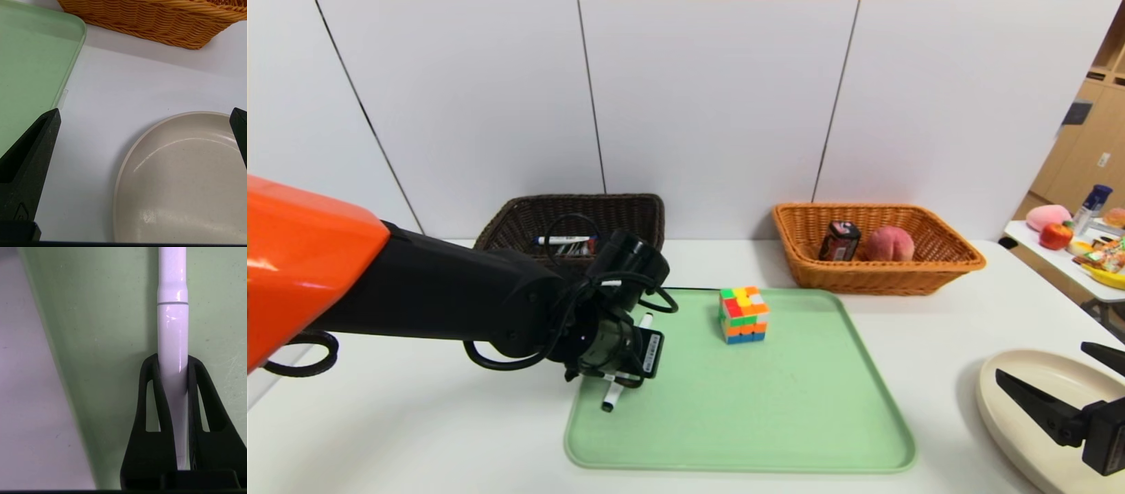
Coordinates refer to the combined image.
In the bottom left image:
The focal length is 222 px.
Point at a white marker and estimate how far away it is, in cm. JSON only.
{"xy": [172, 322], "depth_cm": 10.7}
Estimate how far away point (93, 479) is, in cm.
13.9
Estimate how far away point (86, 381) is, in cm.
12.8
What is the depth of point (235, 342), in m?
0.124
